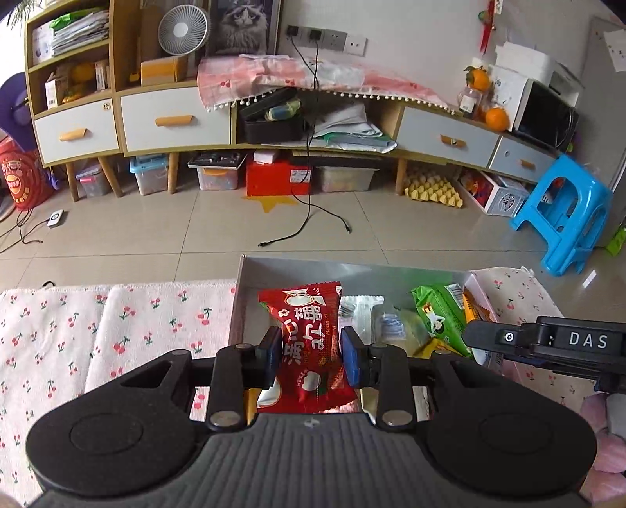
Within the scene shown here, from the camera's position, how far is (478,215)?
1144 mm

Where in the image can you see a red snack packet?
[311, 344]

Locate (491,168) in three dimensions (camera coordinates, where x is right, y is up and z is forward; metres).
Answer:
(0.785, 0.422, 1.033)

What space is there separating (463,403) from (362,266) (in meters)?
0.222

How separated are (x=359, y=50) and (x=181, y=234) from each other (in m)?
0.946

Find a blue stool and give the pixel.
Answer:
(563, 214)

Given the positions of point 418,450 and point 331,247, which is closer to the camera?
point 418,450

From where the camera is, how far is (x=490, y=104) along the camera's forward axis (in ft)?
2.956

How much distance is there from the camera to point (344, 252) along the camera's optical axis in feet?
2.783

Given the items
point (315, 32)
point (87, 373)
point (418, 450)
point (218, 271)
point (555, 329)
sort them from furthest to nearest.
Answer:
point (315, 32) > point (218, 271) > point (87, 373) > point (555, 329) > point (418, 450)

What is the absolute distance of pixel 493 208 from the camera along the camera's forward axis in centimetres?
115.2

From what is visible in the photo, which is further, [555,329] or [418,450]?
[555,329]

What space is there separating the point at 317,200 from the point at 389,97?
1.452 feet

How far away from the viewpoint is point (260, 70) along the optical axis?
2.346ft

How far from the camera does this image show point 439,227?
1.022 meters

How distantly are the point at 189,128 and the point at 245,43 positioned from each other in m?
0.401

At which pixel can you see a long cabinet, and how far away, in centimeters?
[176,117], 73.4 centimeters

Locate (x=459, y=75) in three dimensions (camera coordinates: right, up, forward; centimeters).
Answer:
(66.0, 84.7, 96.4)

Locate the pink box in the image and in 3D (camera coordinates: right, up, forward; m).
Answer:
(240, 296), at (-0.057, -0.025, 0.232)

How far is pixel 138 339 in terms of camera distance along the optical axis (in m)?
0.227

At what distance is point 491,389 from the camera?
0.064 metres
